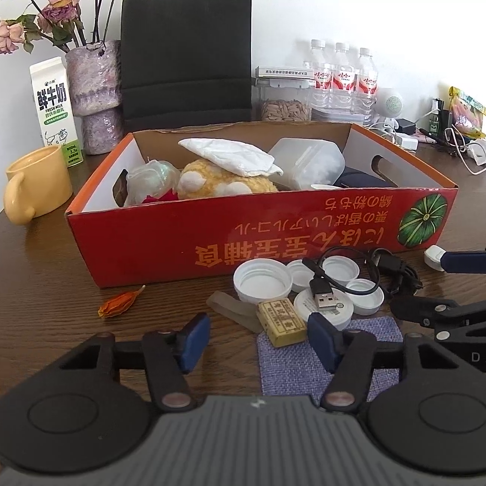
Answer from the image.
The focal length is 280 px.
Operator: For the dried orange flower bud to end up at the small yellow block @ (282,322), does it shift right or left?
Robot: Right
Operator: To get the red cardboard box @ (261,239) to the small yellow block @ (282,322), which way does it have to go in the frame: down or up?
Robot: Down
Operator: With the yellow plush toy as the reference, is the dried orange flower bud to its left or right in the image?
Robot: Left
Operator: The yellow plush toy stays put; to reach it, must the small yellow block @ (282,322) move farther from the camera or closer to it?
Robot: Farther
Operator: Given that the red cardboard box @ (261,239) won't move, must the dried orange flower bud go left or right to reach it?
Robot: Right
